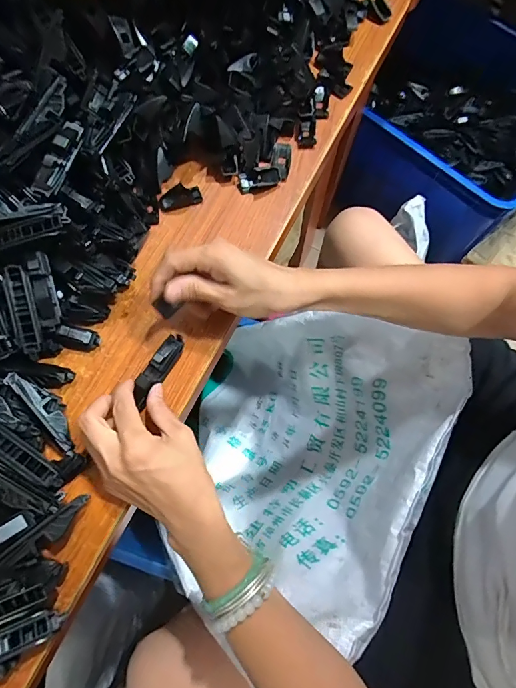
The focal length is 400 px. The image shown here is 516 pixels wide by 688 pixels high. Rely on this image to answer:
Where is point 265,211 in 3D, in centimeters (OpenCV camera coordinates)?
(0.8, -13.4, 40.5)

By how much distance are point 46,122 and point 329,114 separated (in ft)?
0.924

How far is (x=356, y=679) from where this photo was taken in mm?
297

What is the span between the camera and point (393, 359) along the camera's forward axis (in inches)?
18.98

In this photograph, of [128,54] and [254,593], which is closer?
[254,593]

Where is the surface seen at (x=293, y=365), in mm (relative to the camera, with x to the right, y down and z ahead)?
(59, 36, 661)

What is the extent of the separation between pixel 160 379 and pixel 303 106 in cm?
32.5

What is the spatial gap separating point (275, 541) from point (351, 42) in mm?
586

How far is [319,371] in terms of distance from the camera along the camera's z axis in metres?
0.613

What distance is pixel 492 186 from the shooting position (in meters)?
0.910

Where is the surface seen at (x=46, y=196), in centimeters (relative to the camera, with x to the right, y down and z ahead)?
(-17.7, -12.4, 33.6)

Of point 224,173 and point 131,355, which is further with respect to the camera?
point 224,173

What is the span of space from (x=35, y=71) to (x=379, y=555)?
0.560m

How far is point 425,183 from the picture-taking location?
0.810 meters

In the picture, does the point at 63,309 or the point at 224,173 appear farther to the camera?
the point at 224,173

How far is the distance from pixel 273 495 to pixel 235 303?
0.383 metres

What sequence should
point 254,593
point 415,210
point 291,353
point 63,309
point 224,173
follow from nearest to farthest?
point 254,593 < point 63,309 < point 224,173 < point 291,353 < point 415,210

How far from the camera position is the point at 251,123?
0.401 metres

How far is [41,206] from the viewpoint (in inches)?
13.17

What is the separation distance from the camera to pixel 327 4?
43.1 cm

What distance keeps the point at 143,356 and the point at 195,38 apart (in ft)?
1.066

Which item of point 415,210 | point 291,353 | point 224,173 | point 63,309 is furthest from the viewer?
point 415,210

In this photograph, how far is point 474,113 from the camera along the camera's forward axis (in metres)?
0.878
